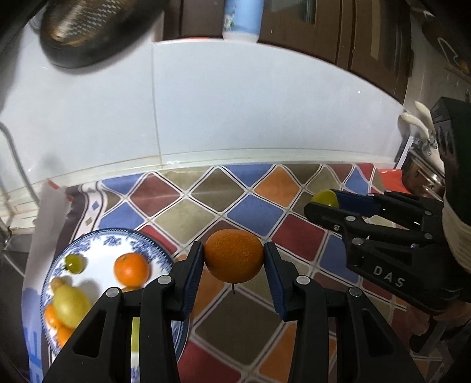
Question: Which of the yellow-green fruit at pixel (326, 197) or the orange at pixel (232, 253) would come nearer the other if slid rightward in the camera's view?
Answer: The orange.

Question: If my eyes are on the yellow-green fruit at pixel (326, 197) and I'm where the camera is, should I glance left or right to spot the orange at pixel (232, 253)?
Answer: Left.

Question: If the orange at pixel (232, 253) were perfectly sharp in this shot, would any blur on the yellow-green fruit at pixel (326, 197) come from it being behind the focus or in front of the focus?
Answer: Behind the focus.

